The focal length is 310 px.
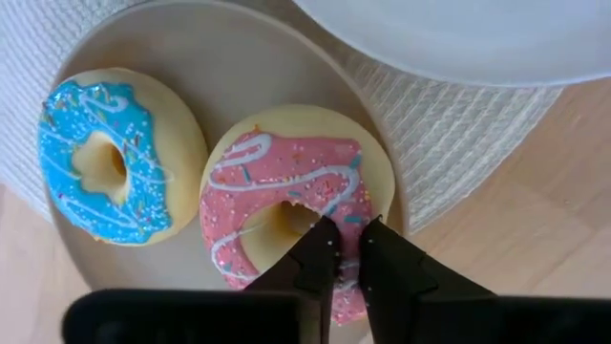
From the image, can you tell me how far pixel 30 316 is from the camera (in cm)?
24.2

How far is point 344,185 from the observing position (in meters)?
0.09

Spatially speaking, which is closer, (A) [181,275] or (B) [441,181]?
(B) [441,181]

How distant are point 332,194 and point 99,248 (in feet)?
0.53

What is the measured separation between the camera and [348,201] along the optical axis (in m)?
0.09

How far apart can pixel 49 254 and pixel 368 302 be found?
0.782ft

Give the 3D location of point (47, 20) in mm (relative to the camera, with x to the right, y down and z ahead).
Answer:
(-135, -80, 159)

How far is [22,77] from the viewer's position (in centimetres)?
17.4

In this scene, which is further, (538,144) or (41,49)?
(41,49)

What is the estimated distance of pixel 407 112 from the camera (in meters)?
0.12

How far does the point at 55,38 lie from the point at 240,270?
0.16m

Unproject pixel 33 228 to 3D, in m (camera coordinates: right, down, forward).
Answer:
(-0.189, 0.037, 0.211)

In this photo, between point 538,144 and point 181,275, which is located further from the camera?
point 181,275

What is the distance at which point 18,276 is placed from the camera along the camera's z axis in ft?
0.76

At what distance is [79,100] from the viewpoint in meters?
0.13

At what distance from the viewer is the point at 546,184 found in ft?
0.40

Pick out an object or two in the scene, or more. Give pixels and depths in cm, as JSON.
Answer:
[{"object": "pink donut", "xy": [285, 191], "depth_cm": 9.7}, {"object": "grey plate", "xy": [191, 38], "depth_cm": 13.2}, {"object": "blue donut", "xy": [109, 157], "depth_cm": 14.7}, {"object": "white woven mat", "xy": [449, 124], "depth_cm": 12.3}]
